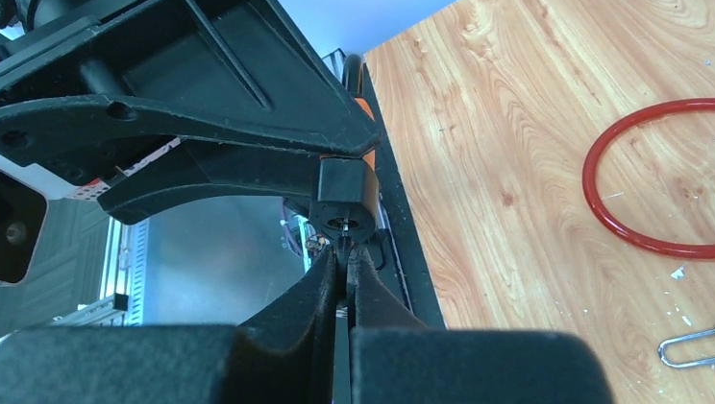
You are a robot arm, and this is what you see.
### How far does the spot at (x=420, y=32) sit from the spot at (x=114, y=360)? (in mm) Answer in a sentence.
The vector from the spot at (x=114, y=360) to the spot at (x=420, y=32) has a length of 686 mm.

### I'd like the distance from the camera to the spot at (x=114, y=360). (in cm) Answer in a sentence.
The depth of the spot at (x=114, y=360) is 3.3 cm.

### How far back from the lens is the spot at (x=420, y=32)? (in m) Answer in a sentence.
The range from the camera to the spot at (x=420, y=32) is 0.647 m.

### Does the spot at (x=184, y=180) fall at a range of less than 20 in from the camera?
yep

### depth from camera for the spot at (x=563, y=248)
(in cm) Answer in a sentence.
Relative to the camera, the spot at (x=563, y=248) sits at a depth of 42.8 cm.

